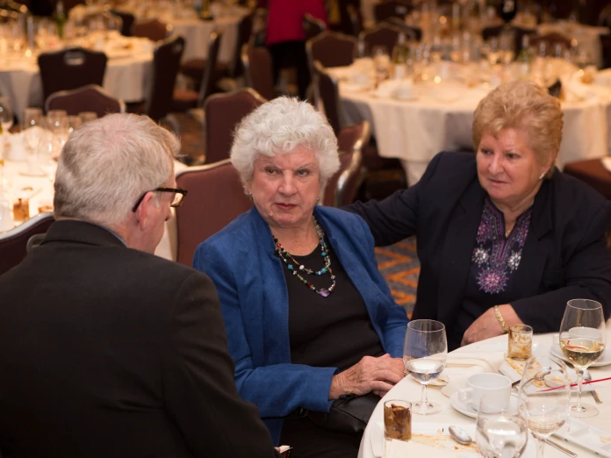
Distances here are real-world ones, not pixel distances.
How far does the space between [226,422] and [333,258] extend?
103 cm

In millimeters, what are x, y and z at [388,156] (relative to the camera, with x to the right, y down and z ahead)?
(544, -475, 5690)

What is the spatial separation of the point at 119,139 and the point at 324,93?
393 centimetres

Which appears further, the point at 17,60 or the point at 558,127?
the point at 17,60

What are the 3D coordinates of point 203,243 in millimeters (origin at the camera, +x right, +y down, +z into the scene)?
(-285, 40, 2411)

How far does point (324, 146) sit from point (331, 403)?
0.75 m

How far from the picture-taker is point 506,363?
216 cm

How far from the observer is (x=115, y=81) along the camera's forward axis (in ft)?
22.6

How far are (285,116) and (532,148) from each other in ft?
2.63

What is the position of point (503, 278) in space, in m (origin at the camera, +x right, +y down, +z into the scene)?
(0.63, 0.16, 2.74)

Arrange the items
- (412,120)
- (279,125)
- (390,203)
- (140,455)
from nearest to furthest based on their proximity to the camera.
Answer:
(140,455) < (279,125) < (390,203) < (412,120)

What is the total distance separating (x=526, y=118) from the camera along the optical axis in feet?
8.81

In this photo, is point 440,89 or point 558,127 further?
point 440,89

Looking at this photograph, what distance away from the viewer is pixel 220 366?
1605mm

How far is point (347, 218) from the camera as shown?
8.94 ft

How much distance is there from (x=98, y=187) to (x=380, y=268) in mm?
3725

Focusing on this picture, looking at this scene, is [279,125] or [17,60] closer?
[279,125]

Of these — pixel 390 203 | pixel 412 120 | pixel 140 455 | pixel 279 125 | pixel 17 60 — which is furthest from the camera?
pixel 17 60

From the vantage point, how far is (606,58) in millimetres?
10500

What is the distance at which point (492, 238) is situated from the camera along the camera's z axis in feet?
9.19

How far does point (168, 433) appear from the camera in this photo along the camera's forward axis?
161 centimetres

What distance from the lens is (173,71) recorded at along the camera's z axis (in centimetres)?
676

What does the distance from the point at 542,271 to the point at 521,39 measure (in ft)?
20.5
